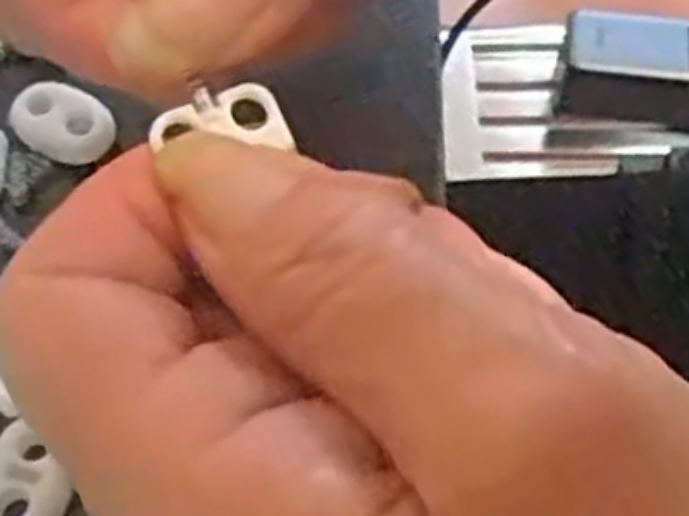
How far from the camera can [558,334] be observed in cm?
12.7

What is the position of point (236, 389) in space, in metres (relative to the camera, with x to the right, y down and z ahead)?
(-0.012, 0.015, 0.134)

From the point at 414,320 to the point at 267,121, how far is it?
1.83 inches

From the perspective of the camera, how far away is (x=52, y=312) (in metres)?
0.139

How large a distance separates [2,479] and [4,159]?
0.224 feet

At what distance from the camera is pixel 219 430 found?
12.9cm

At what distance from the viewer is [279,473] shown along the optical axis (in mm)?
126

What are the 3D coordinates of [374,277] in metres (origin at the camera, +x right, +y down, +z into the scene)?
(0.003, 0.002, 0.130)

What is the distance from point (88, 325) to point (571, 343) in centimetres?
5.5

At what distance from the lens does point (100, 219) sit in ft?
0.495

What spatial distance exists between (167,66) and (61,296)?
3.6 centimetres

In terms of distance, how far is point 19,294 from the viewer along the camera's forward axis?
14.2 centimetres

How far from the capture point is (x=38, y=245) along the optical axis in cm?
14.6

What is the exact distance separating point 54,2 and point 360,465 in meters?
0.074

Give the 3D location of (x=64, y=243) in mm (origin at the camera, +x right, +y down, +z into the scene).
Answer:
(-35, -2, 147)

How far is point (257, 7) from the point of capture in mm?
157

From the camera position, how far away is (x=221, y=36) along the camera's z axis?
0.517 feet
